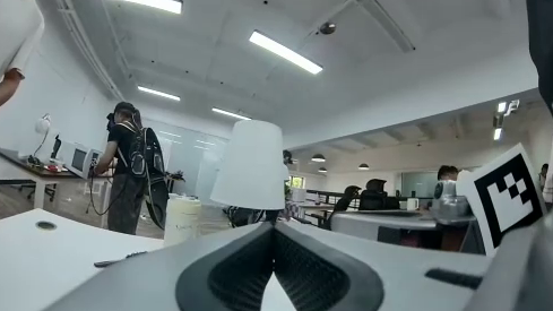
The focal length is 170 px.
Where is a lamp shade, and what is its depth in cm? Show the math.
Pixel: (249, 165)
Opposite edges: (246, 207), (256, 120)
Span in the image = √((256 - 246)² + (207 - 120)²) = 88 px
Physical span ≈ 16.7 cm
Depth = focal length × physical span / span in the image = 170 × 16.7 / 88 = 32.3 cm
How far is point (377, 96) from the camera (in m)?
2.84
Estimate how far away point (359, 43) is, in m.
2.59
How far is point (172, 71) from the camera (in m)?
4.16
